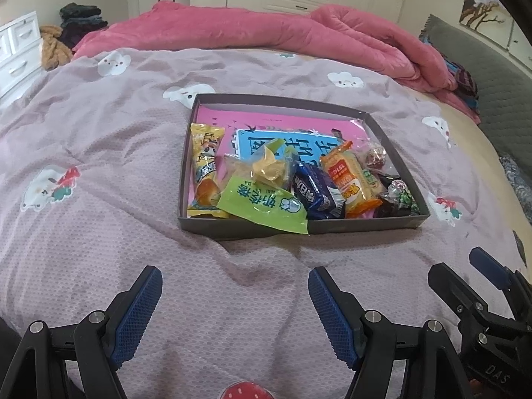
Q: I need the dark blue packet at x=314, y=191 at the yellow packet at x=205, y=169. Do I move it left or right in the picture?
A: left
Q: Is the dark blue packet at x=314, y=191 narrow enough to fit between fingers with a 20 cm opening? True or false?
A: true
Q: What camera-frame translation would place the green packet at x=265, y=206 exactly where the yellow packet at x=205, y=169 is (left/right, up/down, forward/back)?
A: left 5.6 cm; up 3.7 cm; forward 2.4 cm
